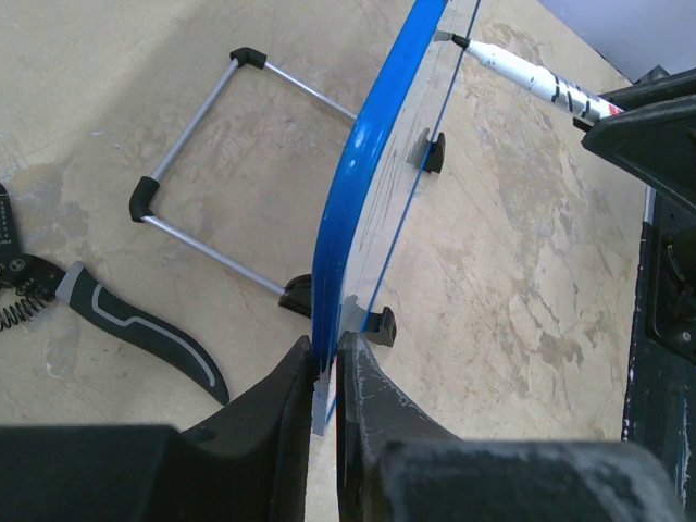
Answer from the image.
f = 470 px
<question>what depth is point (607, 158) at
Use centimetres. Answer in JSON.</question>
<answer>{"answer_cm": 18.4}</answer>
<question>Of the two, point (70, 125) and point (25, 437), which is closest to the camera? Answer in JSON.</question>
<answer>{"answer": "point (25, 437)"}</answer>
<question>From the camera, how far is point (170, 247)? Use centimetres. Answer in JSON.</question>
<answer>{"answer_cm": 26.7}</answer>
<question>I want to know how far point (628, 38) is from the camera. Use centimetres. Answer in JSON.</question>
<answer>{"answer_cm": 58.4}</answer>
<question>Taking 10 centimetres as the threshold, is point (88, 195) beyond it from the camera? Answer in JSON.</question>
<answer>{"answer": true}</answer>
